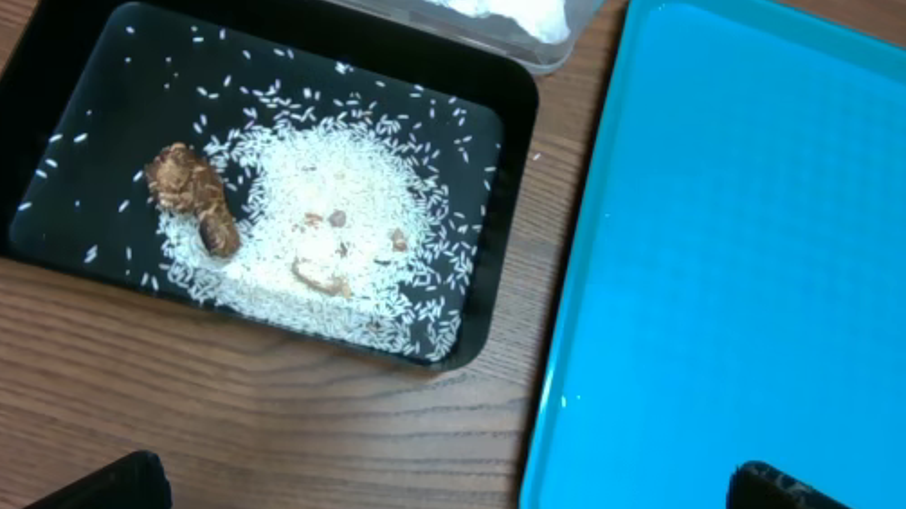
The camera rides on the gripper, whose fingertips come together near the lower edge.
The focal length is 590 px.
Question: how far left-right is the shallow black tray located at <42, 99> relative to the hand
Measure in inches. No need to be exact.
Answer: Left: 9 inches

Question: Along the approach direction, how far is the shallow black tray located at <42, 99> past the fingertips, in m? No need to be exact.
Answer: Approximately 0.25 meters

